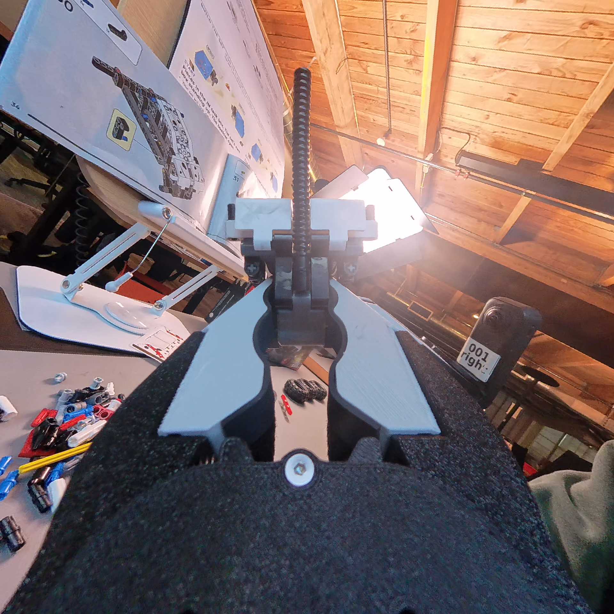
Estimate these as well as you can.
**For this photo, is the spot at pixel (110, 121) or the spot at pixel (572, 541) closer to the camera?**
the spot at pixel (110, 121)

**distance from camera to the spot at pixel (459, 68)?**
235.8 centimeters

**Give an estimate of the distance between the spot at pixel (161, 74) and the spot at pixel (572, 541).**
66.6 centimeters

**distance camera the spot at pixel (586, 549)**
28.3 centimeters

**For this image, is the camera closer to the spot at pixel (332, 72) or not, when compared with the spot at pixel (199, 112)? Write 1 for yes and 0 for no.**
0

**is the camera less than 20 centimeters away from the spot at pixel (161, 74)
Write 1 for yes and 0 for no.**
0

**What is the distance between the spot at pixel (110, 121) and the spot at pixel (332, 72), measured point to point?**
375.6 centimeters

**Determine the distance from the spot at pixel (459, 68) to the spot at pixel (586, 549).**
338.7 centimeters

